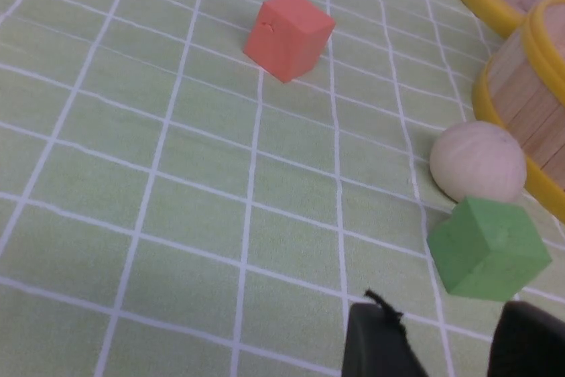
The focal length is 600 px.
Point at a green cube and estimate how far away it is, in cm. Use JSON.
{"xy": [489, 251], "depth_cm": 26.8}
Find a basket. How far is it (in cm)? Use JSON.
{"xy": [555, 83], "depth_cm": 35.3}
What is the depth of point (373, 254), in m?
0.291
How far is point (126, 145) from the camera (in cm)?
28.7
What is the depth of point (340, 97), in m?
0.377
